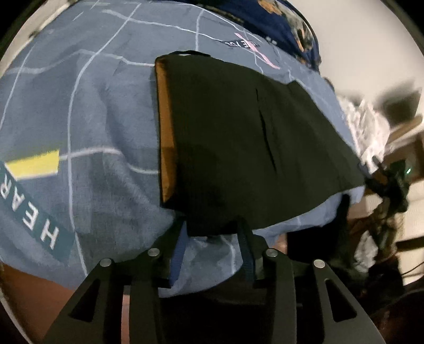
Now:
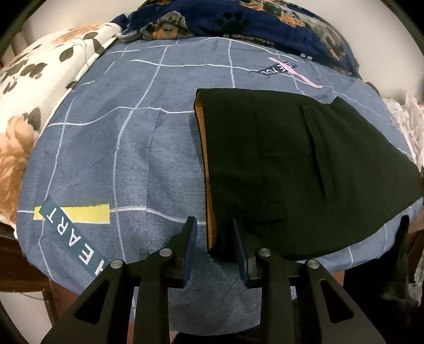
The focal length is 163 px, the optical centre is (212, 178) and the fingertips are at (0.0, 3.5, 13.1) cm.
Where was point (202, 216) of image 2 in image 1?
[154, 165]
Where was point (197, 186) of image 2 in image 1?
[150, 134]
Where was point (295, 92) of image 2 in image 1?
[253, 68]
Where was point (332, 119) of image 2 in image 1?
[286, 99]
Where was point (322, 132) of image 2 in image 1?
[276, 109]
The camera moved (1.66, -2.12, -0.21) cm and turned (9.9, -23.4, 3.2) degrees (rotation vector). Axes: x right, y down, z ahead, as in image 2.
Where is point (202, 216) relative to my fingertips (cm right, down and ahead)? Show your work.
In image 1: (154, 165)
Lens distortion: small
Without the rotation = (154, 165) rotated by (-9.9, 23.4, -3.2) degrees = (223, 195)
Disparity in x = 223 − 202 = 21 px
Pixels from centre = 223 − 212 = 11 px
Depth = (focal length × move right − pixels from centre × move ahead) / disparity = (163 × 1.66 − 11 × (-0.21)) / 21 = (270.58 − (-2.31)) / 21 = 272.89 / 21 = 13.0 cm
Right of the camera = (x − centre x) × depth / focal length = (202 − 212) × 13.0 / 163 = -0.8 cm
Down from the camera = (y − centre y) × depth / focal length = (216 − 178) × 13.0 / 163 = 3.0 cm
From the fingertips = (right, down, depth) − fingertips = (-0.8, 3.0, 13.0) − (0.0, 3.5, 13.1) = (-0.8, -0.5, -0.1) cm
Is that point where the fingertips would close? yes
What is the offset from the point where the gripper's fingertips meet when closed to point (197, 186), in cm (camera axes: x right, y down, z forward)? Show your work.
In image 1: (150, 134)
Lens distortion: too large to triangulate
Depth ≈ 14.6 cm
Right of the camera = (x − centre x) × depth / focal length = (197 − 212) × 14.6 / 163 = -1.3 cm
Down from the camera = (y − centre y) × depth / focal length = (186 − 178) × 14.6 / 163 = 0.7 cm
From the fingertips = (right, down, depth) − fingertips = (-1.3, 0.7, 14.6) − (0.0, 3.5, 13.1) = (-1.3, -2.8, 1.5) cm
Is that point where the fingertips would close? no
